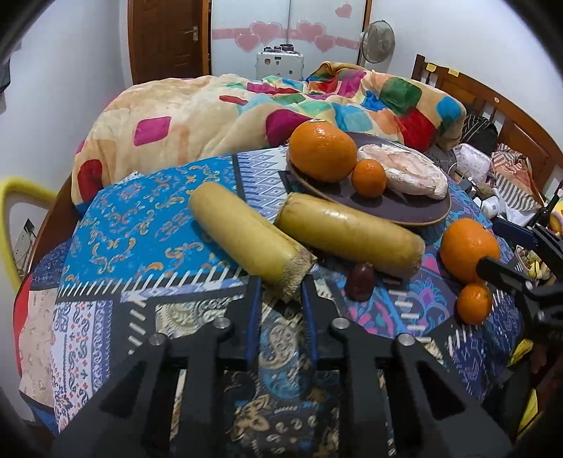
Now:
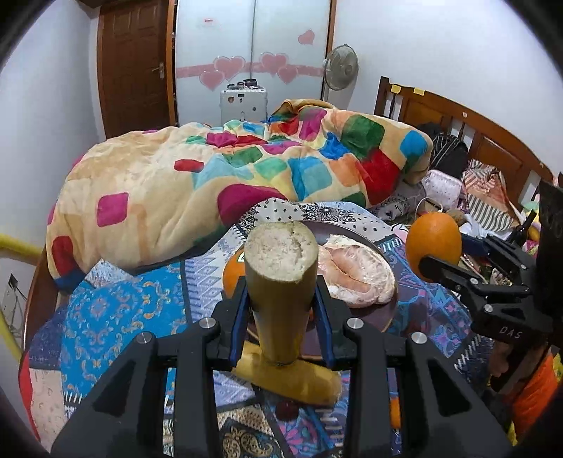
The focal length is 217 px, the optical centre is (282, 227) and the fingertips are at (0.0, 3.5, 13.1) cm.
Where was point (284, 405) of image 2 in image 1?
[358, 271]
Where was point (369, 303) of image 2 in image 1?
[426, 190]
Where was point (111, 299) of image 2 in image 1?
[147, 183]
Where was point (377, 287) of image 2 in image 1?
[434, 180]
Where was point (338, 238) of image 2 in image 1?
[389, 148]
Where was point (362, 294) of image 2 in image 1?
[422, 180]
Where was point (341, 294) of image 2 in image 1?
[403, 175]
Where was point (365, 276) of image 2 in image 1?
[420, 172]
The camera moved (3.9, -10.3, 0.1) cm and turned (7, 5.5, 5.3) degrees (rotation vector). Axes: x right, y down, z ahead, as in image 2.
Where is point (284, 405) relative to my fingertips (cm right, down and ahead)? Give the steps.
Match in image 1: (358, 271)
Lens distortion: too large to triangulate
Depth by eye ≈ 13.1 cm
Right of the camera ≈ 0.2 cm
Down from the camera ≈ 14.4 cm
From the fingertips = (right, down, depth) - fingertips = (0.2, 14.4, 13.1) - (0.0, 3.5, 13.1) = (0.2, 10.9, 0.0) cm
If I closed now, would that point be between the fingertips? no
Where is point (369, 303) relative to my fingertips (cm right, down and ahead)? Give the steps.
Match in image 1: (426, 190)
Lens distortion: too large to triangulate
Depth by eye ≈ 19.7 cm
Right of the camera ≈ 8.8 cm
Down from the camera ≈ 7.8 cm
From the fingertips = (right, down, depth) - fingertips = (8.8, 7.8, 19.7) - (0.0, 3.5, 13.1) = (8.8, 4.3, 6.6) cm
If I closed now, would that point be between the fingertips? no
